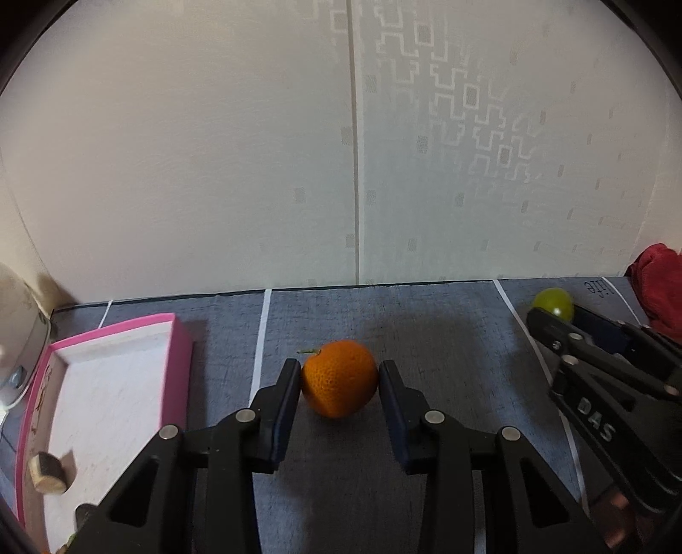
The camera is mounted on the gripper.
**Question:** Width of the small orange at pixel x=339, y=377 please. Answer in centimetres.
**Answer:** Something like 3.3 cm.

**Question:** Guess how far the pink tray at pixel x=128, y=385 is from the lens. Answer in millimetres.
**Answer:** The pink tray at pixel x=128, y=385 sits about 127 mm away.

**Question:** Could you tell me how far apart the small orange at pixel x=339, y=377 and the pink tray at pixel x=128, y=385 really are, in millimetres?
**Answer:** Estimated: 148 mm.

